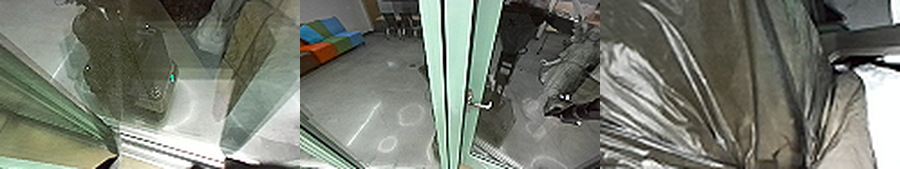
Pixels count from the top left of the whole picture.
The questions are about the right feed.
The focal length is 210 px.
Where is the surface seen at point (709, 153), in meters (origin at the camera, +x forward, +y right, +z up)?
(0.140, -0.027, -0.047)

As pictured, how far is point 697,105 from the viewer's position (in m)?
0.138

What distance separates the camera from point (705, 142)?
13.9 cm

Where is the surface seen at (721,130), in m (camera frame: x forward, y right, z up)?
(0.138, -0.019, -0.031)

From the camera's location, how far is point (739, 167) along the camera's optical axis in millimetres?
141

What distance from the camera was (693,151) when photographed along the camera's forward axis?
0.462 ft

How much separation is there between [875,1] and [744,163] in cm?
56.8

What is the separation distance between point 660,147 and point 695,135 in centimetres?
3.0

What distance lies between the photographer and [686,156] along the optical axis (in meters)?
0.143

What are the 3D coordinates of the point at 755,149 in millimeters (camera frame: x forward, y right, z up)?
(140, 4, -43)

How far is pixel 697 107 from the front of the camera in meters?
0.138

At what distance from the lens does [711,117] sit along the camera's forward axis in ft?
0.451

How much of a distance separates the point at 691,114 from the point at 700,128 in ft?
0.037

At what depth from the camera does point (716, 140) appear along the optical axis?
0.139 meters

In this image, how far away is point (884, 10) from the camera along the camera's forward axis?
54.7 centimetres
